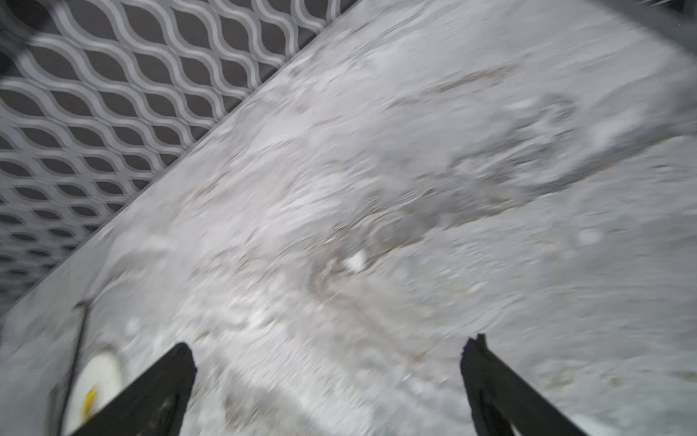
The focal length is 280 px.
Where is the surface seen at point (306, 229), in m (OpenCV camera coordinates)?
(-0.049, 0.012, 0.309)

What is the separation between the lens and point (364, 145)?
0.309 meters

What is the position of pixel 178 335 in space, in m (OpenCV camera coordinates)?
(-0.219, 0.140, 0.344)

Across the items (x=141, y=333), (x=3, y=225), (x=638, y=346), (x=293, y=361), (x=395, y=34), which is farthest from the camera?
(x=3, y=225)

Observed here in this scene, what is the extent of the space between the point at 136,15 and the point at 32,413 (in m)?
0.604

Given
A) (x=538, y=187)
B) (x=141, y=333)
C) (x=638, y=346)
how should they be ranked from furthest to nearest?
(x=141, y=333)
(x=538, y=187)
(x=638, y=346)

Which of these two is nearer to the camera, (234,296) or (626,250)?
(626,250)

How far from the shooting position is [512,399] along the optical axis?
7.7 centimetres

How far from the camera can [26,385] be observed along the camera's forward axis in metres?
0.457

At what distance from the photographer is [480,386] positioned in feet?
0.298

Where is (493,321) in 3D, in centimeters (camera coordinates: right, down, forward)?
(10.7, 7.1, 21.8)

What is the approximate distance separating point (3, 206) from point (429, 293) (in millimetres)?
711

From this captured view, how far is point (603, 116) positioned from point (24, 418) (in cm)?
85.1

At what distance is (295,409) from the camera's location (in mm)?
260

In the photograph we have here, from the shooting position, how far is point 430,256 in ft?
0.814

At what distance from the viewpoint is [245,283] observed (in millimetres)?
324

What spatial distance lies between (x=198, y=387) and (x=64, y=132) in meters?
0.416

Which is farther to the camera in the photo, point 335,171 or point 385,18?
point 385,18

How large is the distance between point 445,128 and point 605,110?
116 millimetres

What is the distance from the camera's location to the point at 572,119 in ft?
0.764

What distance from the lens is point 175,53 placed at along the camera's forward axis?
369mm

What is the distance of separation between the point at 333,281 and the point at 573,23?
0.312 meters
